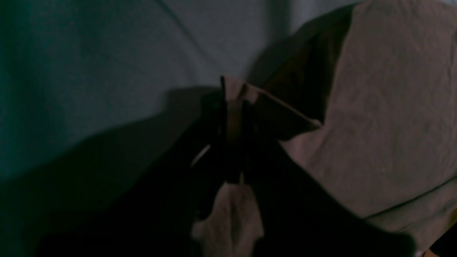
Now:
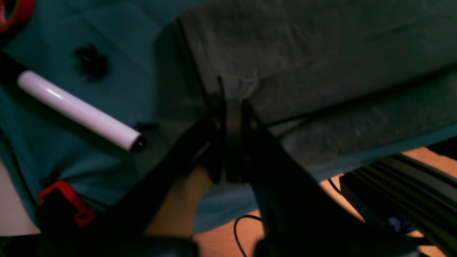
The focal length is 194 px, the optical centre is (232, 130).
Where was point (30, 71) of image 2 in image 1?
out of view
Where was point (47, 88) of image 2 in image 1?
out of view
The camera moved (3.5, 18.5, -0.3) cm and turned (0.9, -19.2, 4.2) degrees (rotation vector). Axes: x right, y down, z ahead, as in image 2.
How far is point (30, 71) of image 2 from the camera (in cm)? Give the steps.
Same point in image 1: out of view, so can't triangulate
Depth by eye ≈ 15.2 cm
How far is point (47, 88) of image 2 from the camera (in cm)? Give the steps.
Same point in image 1: out of view, so can't triangulate
Depth by eye ≈ 15.0 cm
